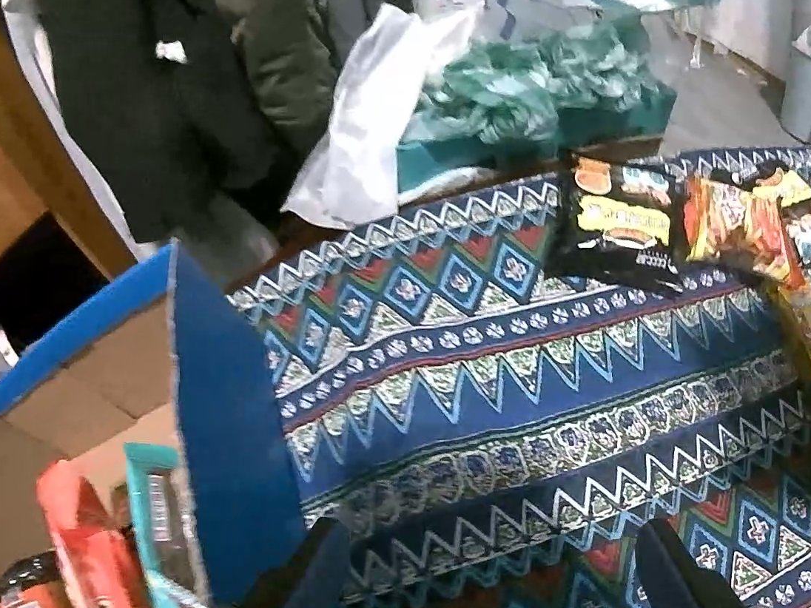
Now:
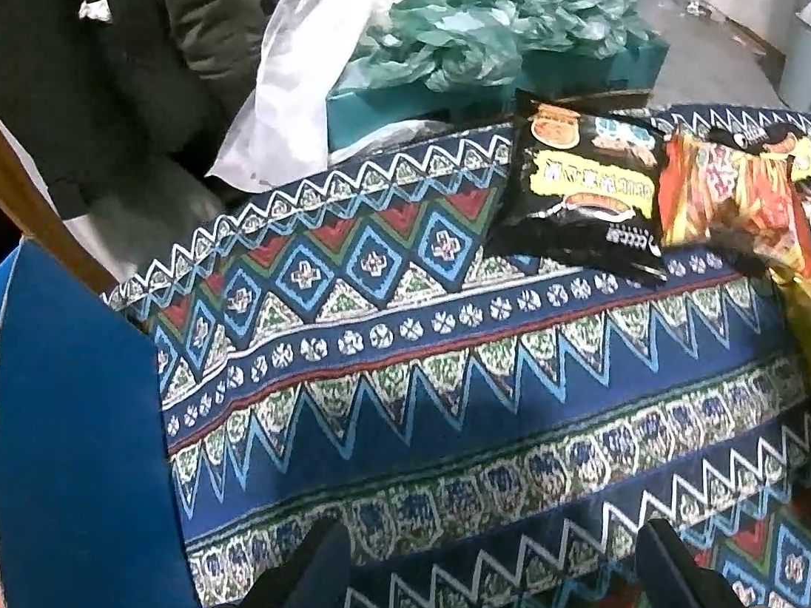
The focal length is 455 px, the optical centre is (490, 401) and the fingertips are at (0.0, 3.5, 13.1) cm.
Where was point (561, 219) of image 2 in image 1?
[602, 248]
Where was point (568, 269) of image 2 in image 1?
[608, 286]
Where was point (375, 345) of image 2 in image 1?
[468, 342]
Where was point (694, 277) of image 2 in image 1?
[704, 290]
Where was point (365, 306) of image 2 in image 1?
[458, 314]
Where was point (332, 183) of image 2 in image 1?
[421, 219]
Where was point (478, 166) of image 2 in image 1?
[534, 208]
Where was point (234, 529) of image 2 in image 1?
[353, 485]
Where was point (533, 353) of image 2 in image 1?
[586, 348]
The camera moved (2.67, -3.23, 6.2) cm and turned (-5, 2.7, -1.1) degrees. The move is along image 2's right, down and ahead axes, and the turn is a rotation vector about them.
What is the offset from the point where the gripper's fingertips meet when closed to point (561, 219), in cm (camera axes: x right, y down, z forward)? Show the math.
In image 1: (602, 248)
Lens distortion: too large to triangulate
Depth by eye ≈ 19.6 cm
Right of the camera ≈ 3.3 cm
Down from the camera ≈ -8.4 cm
From the fingertips = (right, down, depth) - fingertips = (3.3, -8.4, 19.6) - (0.0, 3.5, 13.1) = (3.3, -11.9, 6.5) cm
Between the fingers? no
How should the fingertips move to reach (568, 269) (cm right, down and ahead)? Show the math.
In image 1: (608, 286)
Lens distortion: too large to triangulate
Depth by eye ≈ 21.9 cm
Right of the camera ≈ 3.9 cm
Down from the camera ≈ -6.6 cm
From the fingertips = (right, down, depth) - fingertips = (3.9, -6.6, 21.9) - (0.0, 3.5, 13.1) = (3.9, -10.1, 8.8) cm
Between the fingers? no
